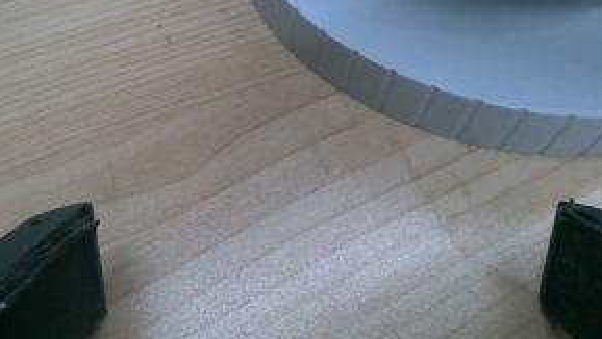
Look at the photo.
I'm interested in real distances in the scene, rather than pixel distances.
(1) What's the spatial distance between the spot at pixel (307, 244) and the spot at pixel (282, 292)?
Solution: 1.6 centimeters
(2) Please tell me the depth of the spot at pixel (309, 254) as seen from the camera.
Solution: 12.8 centimeters
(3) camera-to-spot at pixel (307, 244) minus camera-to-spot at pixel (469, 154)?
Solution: -2.0 centimeters
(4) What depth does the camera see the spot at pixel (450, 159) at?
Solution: 14.9 centimeters
